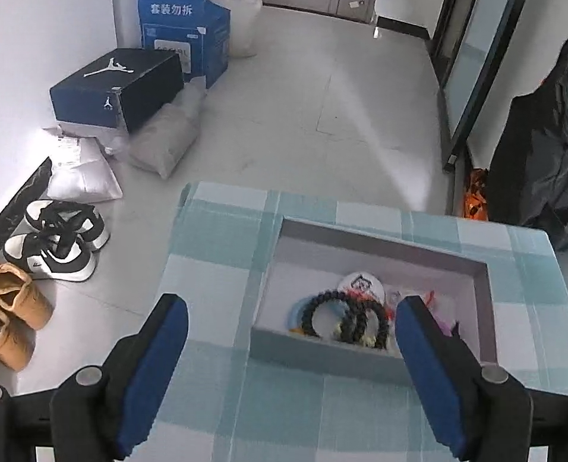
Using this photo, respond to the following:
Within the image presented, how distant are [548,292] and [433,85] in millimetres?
1519

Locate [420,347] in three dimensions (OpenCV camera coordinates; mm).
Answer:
(37, 32, 91)

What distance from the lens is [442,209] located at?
1.02 meters

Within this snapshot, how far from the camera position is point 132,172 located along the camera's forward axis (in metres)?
0.97

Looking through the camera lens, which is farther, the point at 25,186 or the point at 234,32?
the point at 234,32

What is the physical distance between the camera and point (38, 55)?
28.38 inches

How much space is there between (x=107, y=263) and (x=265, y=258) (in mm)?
597

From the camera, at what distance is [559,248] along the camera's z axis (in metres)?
0.48

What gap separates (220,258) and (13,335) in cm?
56.3

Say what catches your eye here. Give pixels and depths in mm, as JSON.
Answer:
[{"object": "round white badge", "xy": [362, 285], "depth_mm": 310}, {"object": "teal checked cloth", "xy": [320, 460], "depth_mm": 225}, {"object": "shallow grey box", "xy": [317, 351], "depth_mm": 233}, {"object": "table stand shoes", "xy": [58, 239], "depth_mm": 709}, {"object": "blue carton", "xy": [183, 35], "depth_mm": 1122}, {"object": "black shoe box", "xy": [117, 88], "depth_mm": 786}]

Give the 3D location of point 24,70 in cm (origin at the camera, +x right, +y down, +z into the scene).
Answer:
(-66.4, -39.6, 69.1)

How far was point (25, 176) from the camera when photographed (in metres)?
0.81

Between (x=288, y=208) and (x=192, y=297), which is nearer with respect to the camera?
(x=192, y=297)

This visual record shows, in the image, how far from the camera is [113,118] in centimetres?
81.9

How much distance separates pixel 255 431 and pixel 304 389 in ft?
0.16

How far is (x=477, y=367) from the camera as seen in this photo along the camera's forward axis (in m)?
0.07

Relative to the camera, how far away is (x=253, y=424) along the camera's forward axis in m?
0.24

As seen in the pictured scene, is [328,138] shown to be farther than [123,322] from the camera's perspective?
Yes
